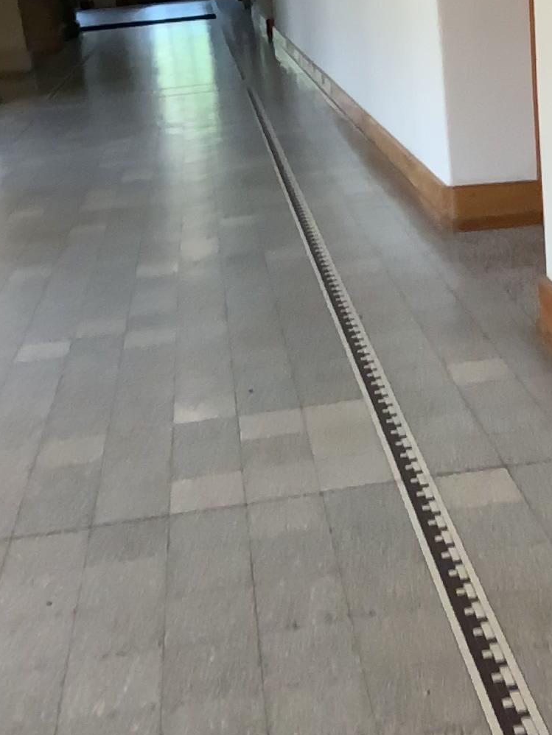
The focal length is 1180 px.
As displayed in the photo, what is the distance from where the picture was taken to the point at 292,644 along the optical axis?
8.22ft

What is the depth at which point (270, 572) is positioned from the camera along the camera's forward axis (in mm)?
2792

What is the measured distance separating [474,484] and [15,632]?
1.19 metres

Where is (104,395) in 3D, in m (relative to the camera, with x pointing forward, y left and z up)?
(3.98, 0.57, -0.09)

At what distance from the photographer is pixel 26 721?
2374 millimetres

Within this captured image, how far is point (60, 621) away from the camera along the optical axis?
2690 millimetres

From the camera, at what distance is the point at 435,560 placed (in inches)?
108

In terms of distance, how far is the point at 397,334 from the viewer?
4207 millimetres

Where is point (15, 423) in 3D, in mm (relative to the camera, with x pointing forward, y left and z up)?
(3839, 826, -173)

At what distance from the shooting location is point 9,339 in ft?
15.2

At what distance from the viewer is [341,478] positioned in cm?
322

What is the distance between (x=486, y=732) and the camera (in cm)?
217

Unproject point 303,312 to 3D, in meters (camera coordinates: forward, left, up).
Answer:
(4.55, -0.11, 0.21)
